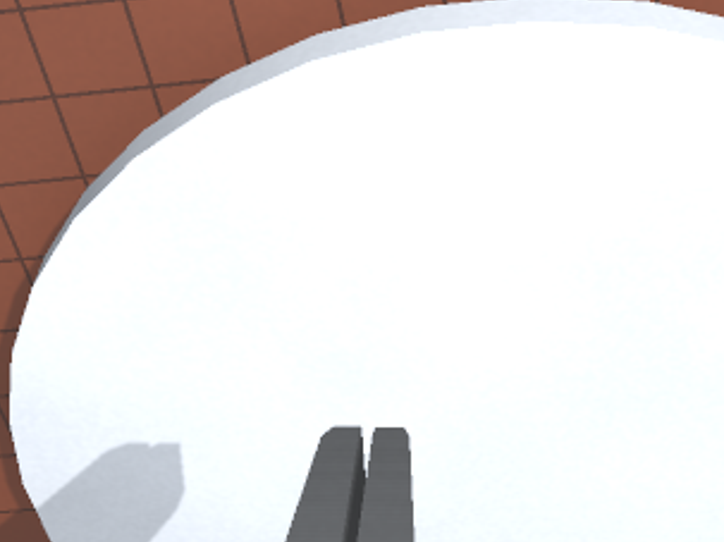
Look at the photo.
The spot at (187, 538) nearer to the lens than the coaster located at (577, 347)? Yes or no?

No.

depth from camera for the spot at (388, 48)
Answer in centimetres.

It's roughly 10.9 centimetres from the lens.

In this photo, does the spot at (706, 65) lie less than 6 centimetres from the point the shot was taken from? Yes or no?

No.

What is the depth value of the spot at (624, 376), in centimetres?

The camera is 13.1 centimetres from the spot at (624, 376).

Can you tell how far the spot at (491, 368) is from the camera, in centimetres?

Estimated at 13.1 centimetres.

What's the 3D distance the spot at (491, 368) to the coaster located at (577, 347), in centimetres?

Close to 0.8 centimetres.

